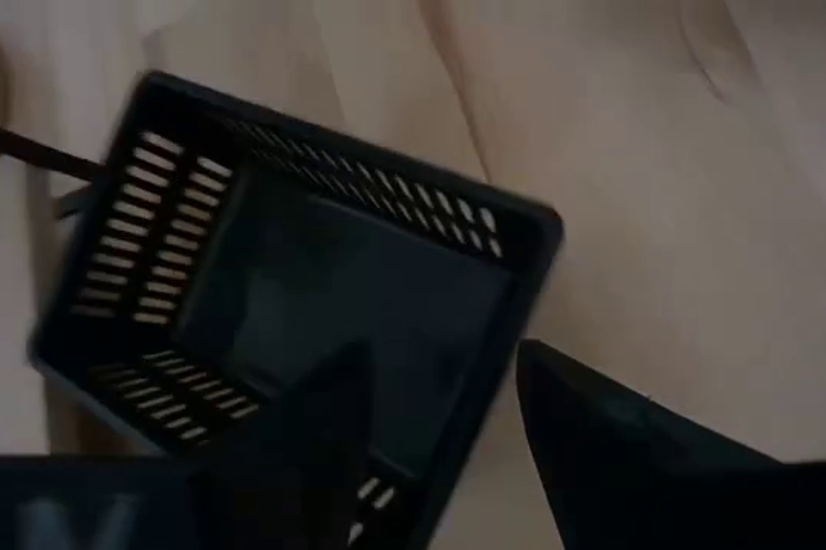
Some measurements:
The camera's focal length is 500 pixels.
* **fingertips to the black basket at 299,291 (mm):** 103
